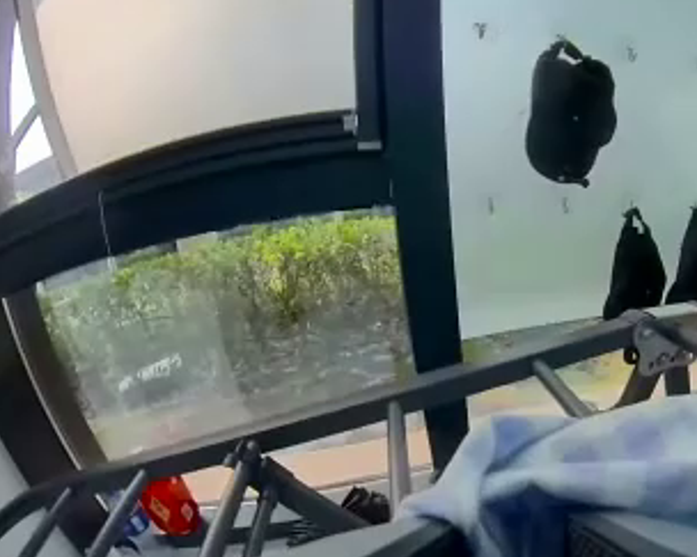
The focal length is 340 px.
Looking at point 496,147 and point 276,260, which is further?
point 276,260

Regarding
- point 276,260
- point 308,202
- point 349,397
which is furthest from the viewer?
point 276,260

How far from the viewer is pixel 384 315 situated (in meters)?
0.616

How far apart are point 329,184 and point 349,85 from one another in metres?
0.163

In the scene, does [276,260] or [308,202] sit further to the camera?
[276,260]

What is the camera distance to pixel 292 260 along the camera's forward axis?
2.112 feet

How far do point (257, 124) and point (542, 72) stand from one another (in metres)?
0.445

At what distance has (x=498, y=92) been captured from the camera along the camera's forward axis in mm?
523

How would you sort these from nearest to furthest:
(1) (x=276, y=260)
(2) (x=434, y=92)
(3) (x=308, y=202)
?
1. (2) (x=434, y=92)
2. (3) (x=308, y=202)
3. (1) (x=276, y=260)

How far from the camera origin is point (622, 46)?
470mm

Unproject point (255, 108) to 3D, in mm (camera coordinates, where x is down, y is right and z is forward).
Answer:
(-262, -155, 566)

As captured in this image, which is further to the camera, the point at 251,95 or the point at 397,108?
the point at 251,95

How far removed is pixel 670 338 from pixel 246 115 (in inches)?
25.10

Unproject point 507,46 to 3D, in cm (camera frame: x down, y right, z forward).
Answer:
(-40.4, 22.6, 50.5)

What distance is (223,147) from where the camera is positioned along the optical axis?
50.6 centimetres

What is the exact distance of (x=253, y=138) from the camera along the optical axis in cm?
50.2

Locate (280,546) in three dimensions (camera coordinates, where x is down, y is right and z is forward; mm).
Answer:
(526, -183, 620)

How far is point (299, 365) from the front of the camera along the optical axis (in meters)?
0.701

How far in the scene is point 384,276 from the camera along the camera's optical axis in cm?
59.7

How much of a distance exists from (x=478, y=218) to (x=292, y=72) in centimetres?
37.9

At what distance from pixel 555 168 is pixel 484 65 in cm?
21.4

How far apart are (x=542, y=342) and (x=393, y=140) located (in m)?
0.341

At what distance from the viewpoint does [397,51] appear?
44.1 cm
